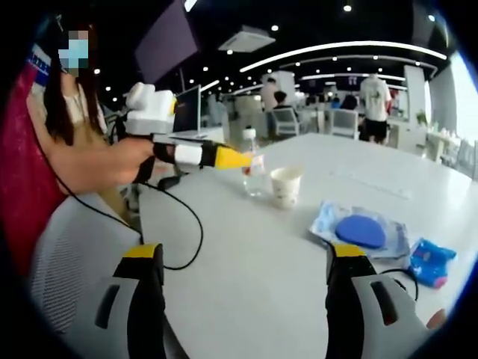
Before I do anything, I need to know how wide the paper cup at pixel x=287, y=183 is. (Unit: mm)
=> 58 mm, roughly.
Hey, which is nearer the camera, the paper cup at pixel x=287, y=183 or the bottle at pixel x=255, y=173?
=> The paper cup sits closer.
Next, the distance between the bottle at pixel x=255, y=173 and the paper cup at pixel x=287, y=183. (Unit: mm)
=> Around 103 mm.
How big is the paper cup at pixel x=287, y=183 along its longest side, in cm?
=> Around 9.7 cm long.
